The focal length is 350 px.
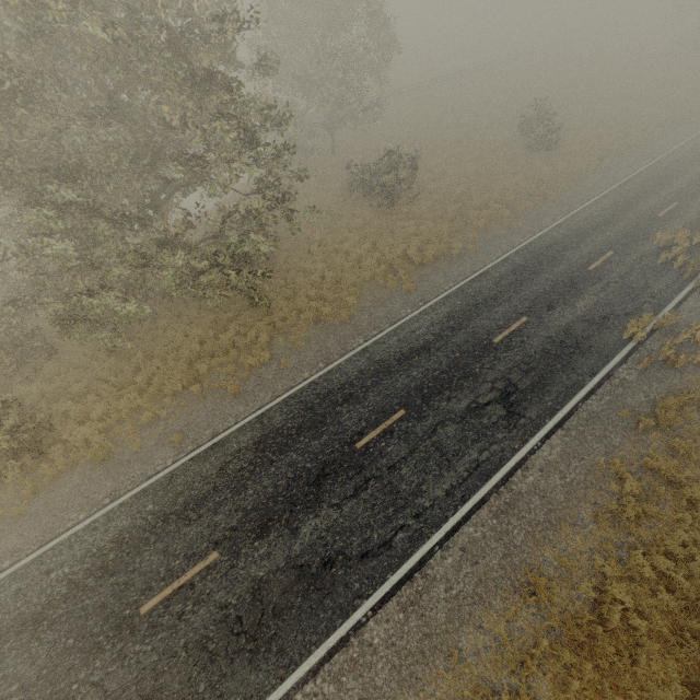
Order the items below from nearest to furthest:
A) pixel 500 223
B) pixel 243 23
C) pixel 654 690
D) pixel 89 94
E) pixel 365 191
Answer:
pixel 654 690 → pixel 243 23 → pixel 89 94 → pixel 500 223 → pixel 365 191

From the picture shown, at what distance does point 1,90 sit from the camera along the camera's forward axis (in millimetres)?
8883

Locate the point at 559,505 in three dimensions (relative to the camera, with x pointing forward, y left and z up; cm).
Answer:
(1052, -629, -468)

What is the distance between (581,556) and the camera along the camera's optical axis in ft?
31.6

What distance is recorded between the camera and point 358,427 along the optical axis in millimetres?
12570

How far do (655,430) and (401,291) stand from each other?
11.4 meters

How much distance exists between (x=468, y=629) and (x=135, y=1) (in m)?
20.7

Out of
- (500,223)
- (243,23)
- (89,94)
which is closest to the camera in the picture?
(243,23)

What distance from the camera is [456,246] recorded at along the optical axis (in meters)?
19.6

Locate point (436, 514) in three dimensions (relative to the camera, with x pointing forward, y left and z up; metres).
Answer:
(10.47, -2.60, -4.92)

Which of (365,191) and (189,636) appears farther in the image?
(365,191)

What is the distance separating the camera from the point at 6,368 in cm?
1526

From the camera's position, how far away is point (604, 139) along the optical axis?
28.4 m

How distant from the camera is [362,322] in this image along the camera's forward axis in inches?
656

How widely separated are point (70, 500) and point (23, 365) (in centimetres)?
867

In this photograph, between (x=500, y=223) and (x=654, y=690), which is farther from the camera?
(x=500, y=223)

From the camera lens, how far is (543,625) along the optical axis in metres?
8.72

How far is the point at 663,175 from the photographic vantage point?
23438mm

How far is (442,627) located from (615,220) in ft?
74.0

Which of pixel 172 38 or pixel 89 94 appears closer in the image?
pixel 172 38

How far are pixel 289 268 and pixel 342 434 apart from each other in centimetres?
1151
